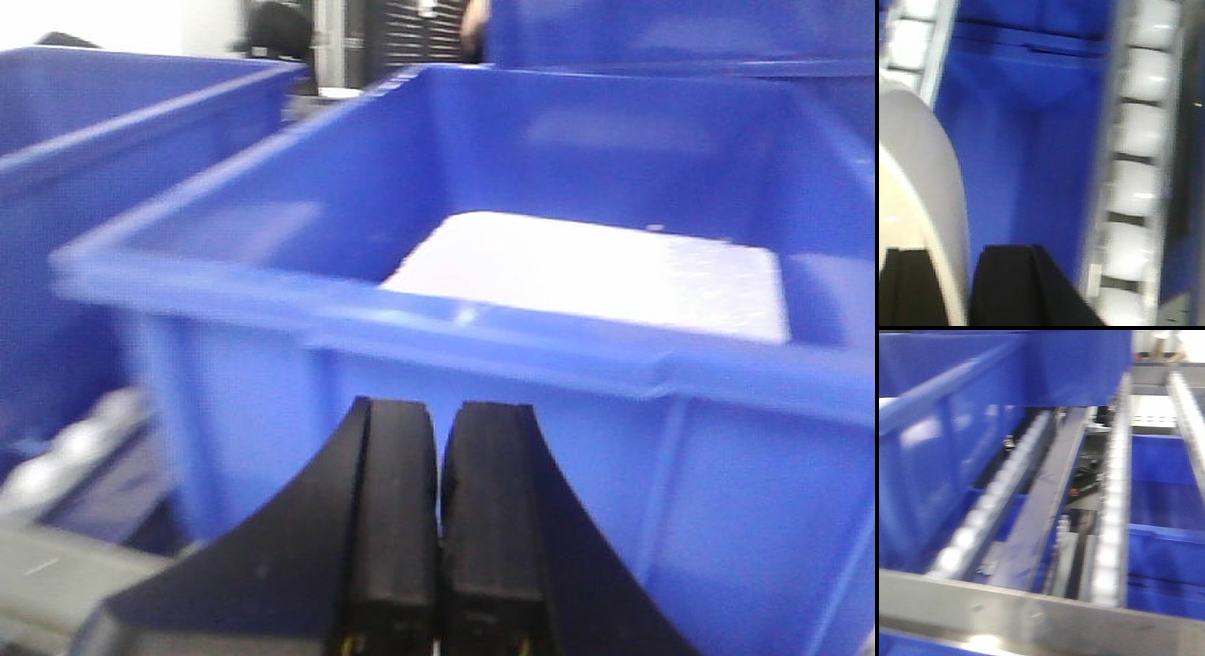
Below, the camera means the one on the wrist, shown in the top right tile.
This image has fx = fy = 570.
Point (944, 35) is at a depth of thirty-seven centimetres.
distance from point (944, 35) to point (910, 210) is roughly twenty-four centimetres
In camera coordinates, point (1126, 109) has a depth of thirty-six centimetres.
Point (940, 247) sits nine centimetres from the camera.
